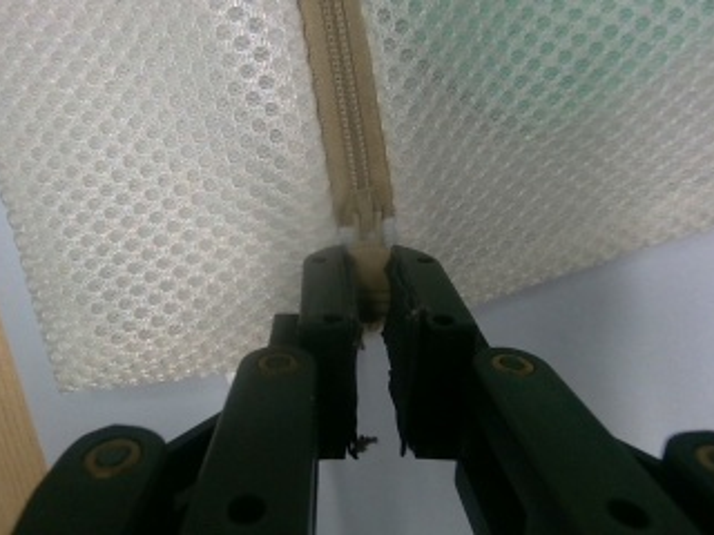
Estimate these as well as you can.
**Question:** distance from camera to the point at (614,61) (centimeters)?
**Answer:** 12.8cm

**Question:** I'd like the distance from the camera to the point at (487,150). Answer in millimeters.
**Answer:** 131mm

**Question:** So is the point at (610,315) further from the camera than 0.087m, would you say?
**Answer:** Yes

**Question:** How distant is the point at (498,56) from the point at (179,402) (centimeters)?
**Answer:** 13.1cm

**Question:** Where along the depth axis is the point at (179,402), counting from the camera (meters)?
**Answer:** 0.142m

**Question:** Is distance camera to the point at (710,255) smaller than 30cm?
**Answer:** Yes

